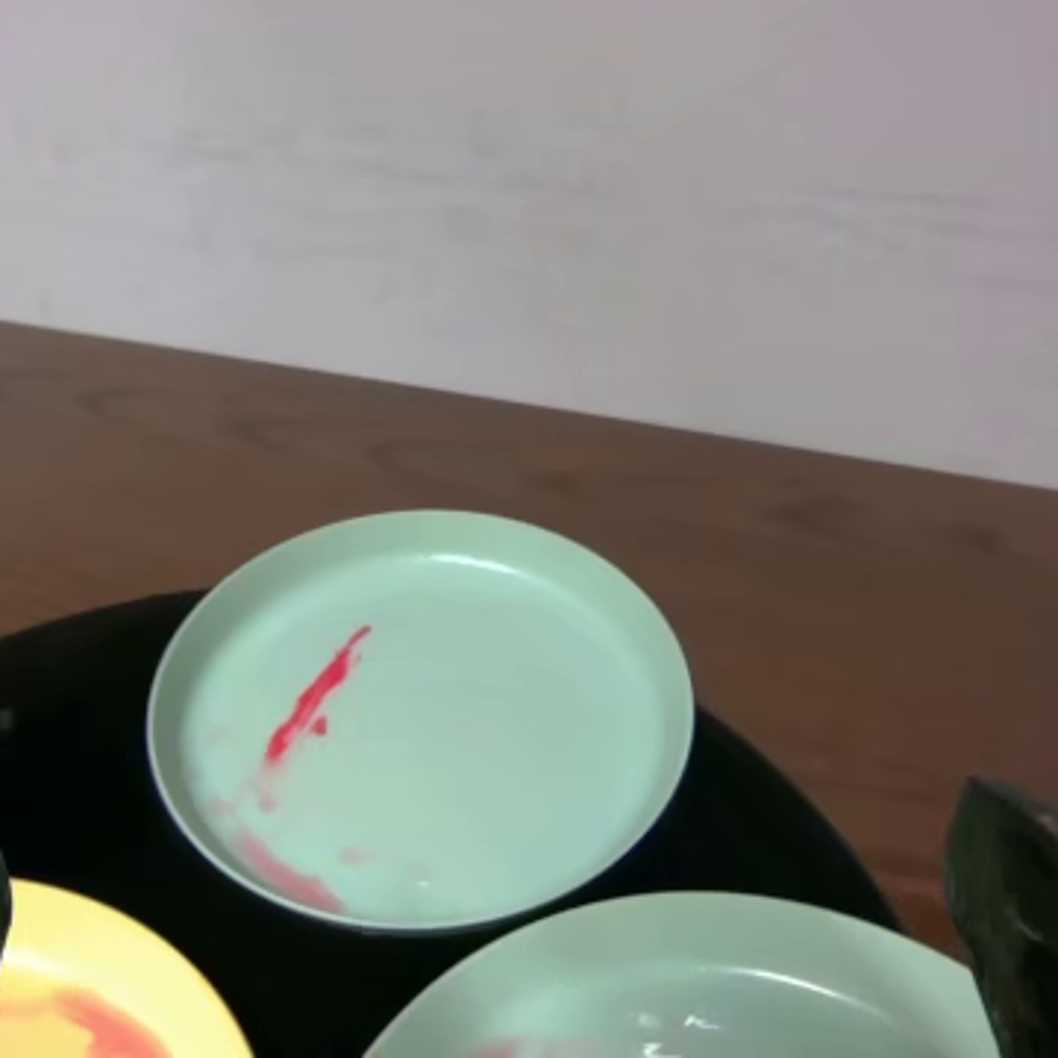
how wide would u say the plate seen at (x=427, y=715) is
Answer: 18.3 centimetres
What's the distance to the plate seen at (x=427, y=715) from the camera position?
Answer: 34.3 centimetres
